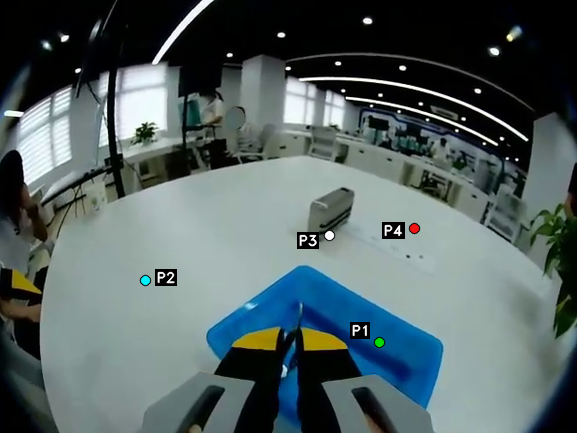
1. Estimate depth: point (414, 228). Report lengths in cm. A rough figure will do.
41 centimeters
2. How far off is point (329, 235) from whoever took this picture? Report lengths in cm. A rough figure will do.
34 centimeters
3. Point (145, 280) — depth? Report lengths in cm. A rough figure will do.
21 centimeters
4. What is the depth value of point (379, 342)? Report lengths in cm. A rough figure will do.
15 centimeters
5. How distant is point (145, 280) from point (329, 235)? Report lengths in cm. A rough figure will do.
31 centimeters
